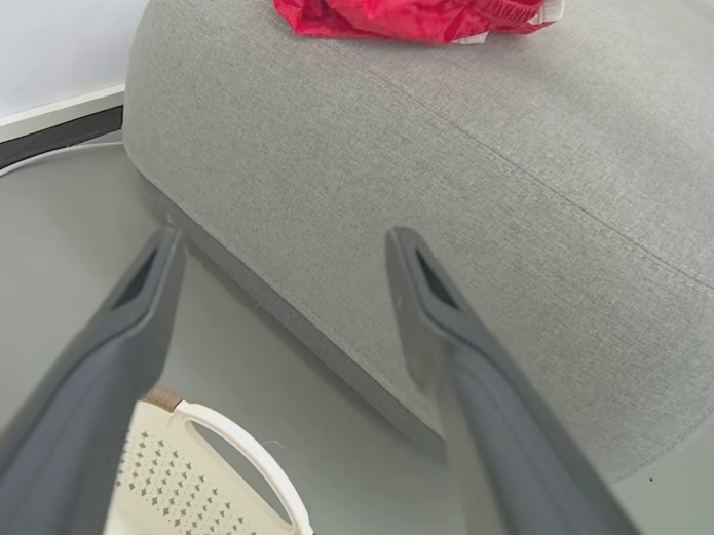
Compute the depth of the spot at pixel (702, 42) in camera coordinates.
0.549 m.
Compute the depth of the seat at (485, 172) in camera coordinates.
0.319 m.
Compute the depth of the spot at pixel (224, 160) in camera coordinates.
0.383 m.
